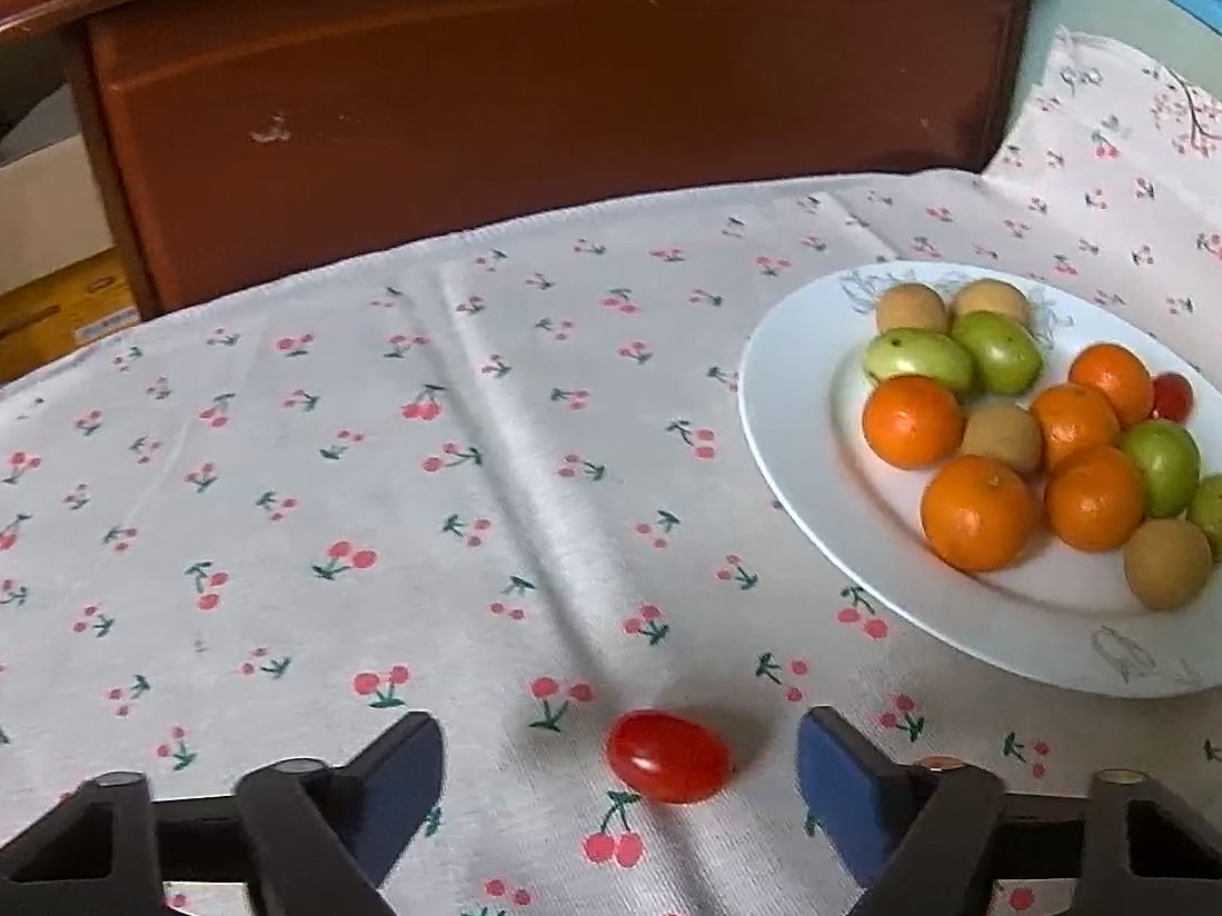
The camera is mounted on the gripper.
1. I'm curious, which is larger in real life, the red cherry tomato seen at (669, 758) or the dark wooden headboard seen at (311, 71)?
the dark wooden headboard
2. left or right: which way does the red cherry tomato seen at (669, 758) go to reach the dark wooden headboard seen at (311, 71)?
left
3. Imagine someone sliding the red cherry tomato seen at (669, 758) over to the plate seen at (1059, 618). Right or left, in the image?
right
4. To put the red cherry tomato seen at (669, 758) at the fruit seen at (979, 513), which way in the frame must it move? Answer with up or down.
up
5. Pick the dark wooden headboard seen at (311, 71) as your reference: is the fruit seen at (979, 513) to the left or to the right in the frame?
right
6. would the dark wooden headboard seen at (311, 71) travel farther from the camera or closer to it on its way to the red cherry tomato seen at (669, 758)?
closer
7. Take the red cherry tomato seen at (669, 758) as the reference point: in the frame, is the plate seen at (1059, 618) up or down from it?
up
